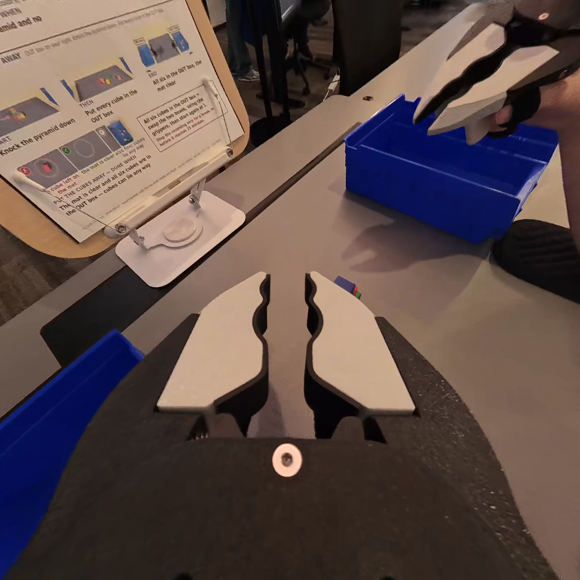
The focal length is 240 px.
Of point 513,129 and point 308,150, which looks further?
point 308,150

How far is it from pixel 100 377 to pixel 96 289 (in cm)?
22.1

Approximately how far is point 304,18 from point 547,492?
2.956m

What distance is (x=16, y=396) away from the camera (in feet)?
1.114

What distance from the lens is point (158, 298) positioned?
40.6cm

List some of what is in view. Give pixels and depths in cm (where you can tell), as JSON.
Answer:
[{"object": "white stand", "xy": [179, 232], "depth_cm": 46.9}, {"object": "cubes", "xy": [346, 284]}, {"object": "blue bin", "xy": [439, 182], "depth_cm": 37.0}]

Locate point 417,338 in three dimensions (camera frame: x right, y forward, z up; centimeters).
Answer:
(17.4, 33.4, -6.7)

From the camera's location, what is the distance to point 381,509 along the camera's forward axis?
0.141ft

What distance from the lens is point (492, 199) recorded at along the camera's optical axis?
33.8 centimetres

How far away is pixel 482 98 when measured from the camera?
0.667 feet

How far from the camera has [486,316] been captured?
1.122 feet

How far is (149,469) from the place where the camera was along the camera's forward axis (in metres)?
0.047

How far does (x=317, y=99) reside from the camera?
2.317m

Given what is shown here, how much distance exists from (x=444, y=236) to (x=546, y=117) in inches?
7.63

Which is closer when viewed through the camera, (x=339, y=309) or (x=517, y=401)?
(x=339, y=309)

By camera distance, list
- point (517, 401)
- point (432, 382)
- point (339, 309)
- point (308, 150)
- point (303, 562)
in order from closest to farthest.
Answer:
point (303, 562), point (432, 382), point (339, 309), point (517, 401), point (308, 150)

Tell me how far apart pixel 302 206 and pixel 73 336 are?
453mm

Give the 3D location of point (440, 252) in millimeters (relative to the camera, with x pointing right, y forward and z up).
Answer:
(251, 407, 63)
